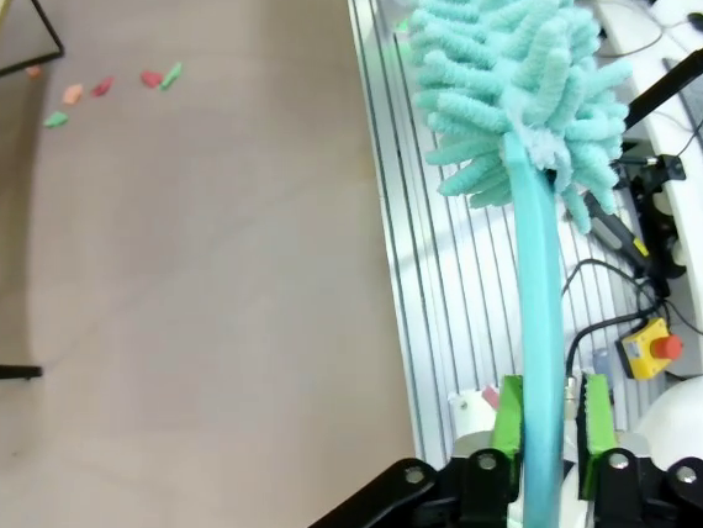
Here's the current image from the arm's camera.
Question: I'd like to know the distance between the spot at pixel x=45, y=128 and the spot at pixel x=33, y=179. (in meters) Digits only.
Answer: 0.07

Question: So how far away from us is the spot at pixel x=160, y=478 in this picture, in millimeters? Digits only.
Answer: 346

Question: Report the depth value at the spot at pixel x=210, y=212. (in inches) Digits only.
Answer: 17

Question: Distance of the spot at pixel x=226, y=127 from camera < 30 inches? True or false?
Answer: true

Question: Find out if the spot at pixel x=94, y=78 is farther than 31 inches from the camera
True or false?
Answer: false

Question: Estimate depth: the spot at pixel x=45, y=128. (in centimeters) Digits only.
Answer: 41

